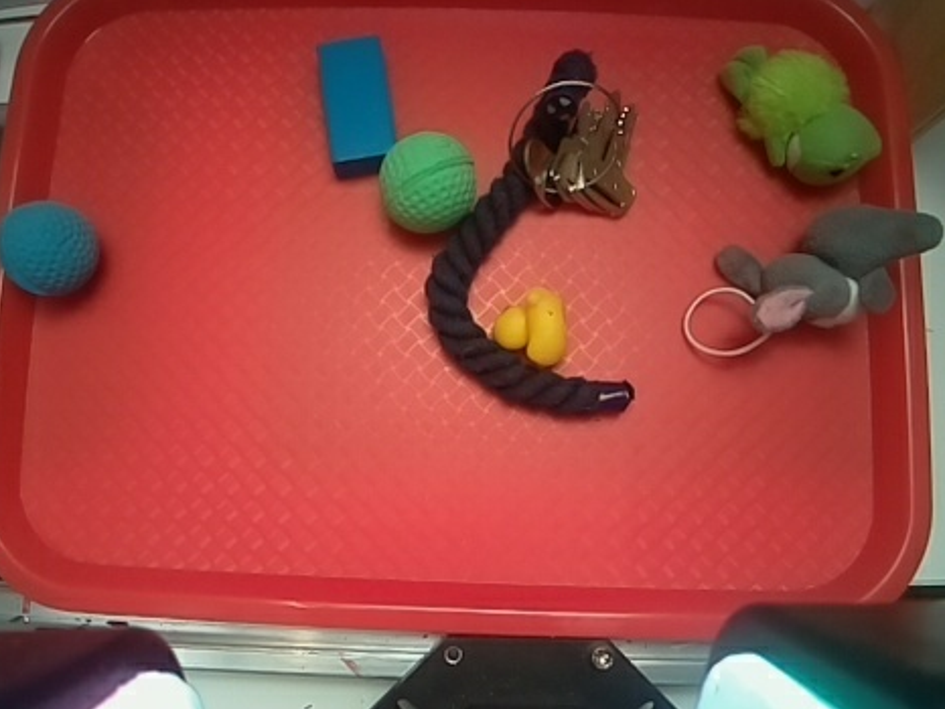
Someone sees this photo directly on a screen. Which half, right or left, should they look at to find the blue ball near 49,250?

left

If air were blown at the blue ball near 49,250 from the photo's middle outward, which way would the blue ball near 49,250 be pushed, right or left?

left

